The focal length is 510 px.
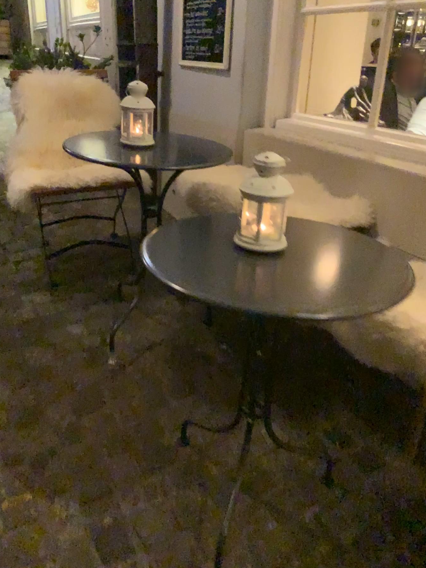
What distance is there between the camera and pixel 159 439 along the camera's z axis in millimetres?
1586

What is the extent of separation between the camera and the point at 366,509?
1.41 metres

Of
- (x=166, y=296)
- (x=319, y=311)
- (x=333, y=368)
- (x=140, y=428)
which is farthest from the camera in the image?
(x=166, y=296)

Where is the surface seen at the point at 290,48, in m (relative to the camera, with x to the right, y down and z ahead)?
(0.36, -1.09, 2.35)

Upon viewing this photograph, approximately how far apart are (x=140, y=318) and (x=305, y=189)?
0.88 meters

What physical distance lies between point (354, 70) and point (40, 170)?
1659mm

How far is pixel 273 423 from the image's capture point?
1671 millimetres

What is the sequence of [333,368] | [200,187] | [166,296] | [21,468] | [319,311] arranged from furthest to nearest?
1. [166,296]
2. [200,187]
3. [333,368]
4. [21,468]
5. [319,311]

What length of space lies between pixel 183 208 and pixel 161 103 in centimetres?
119

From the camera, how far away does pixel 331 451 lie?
5.16 ft

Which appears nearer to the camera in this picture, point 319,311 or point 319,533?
point 319,311

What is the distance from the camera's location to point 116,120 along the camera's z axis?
2546 mm

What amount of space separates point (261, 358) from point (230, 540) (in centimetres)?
49

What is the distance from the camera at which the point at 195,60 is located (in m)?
2.72

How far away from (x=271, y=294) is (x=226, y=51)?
189cm

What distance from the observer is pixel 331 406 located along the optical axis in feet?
5.72

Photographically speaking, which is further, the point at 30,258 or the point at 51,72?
the point at 30,258

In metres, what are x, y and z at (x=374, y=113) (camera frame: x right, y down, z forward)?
(0.65, -0.69, 2.05)

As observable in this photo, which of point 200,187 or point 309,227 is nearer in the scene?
point 309,227

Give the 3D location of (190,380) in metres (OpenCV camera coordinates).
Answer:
(-0.08, 0.35, 1.84)

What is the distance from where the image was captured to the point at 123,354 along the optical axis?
1977 mm

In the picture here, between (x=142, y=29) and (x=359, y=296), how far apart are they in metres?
2.55

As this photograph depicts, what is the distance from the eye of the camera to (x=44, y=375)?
1852 millimetres
